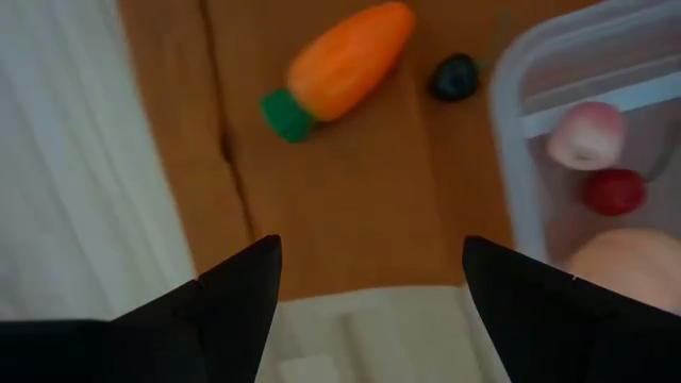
How much farther the point at (615,236) is than the point at (265,304) from the camera: 88 millimeters.
The direct distance between the carrot seen at (341,64) and the point at (265,304) works out to 125 millimeters.
In camera coordinates, the point at (551,262) has a depth of 194 millimeters.
